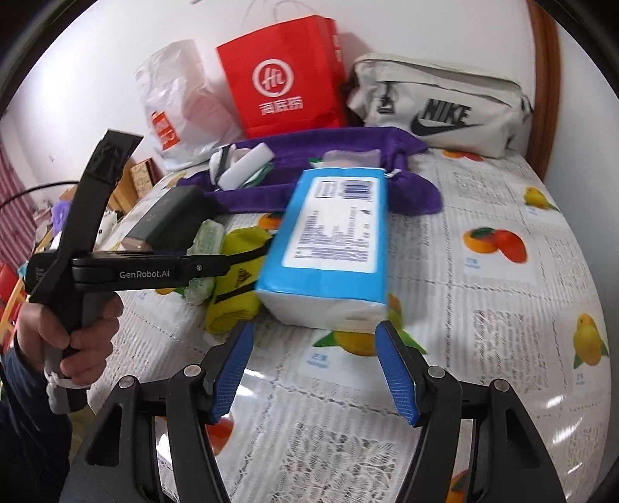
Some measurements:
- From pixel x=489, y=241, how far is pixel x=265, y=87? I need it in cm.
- The distance is about 47cm.
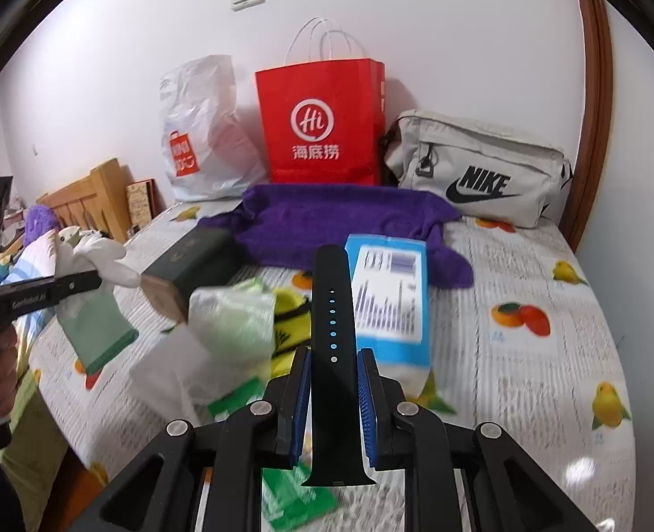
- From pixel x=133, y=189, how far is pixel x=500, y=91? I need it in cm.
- The distance is about 116cm.
